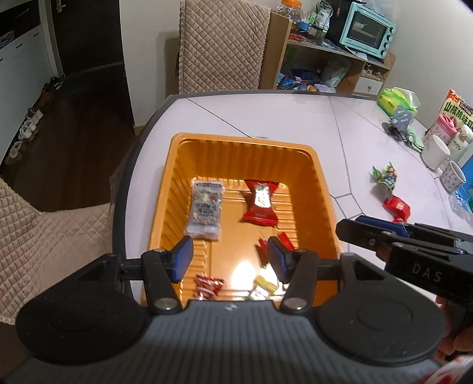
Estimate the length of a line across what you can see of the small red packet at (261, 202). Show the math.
Real size ≈ 6.3 cm
Opposite edges: (259, 225), (263, 181)
Apparent size = √((263 − 259)² + (225 − 181)²) = 44 px
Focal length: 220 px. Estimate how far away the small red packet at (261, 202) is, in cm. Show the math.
Distance from the camera = focal length × real size / apparent size = 220 × 6.3 / 44 = 31.5 cm
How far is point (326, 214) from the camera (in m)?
0.26
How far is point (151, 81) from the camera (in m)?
1.20
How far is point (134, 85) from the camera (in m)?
1.19
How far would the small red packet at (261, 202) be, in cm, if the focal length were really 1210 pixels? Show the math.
Distance from the camera = focal length × real size / apparent size = 1210 × 6.3 / 44 = 173.2 cm
